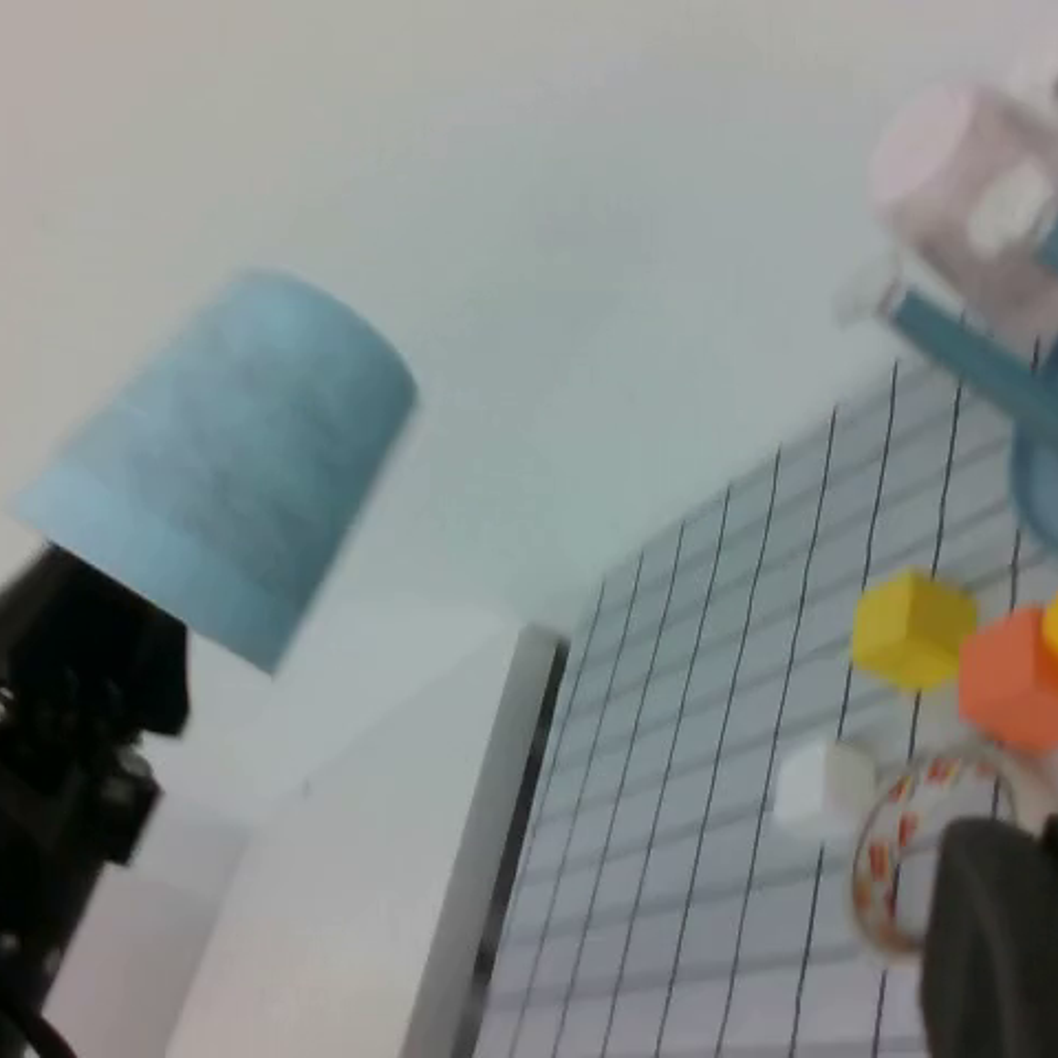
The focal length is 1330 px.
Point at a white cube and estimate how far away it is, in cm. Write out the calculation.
Location: (825, 787)
Endpoints: (776, 783), (876, 797)
Apparent size = sqrt((876 - 776)^2 + (797 - 783)^2) = 101 px
Physical size: about 4.1 cm
Depth = focal length * physical size / apparent size = 1330 * 4.1 / 101 = 54.0 cm
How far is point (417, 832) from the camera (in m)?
0.891
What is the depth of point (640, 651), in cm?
75.7
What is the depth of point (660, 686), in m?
0.717
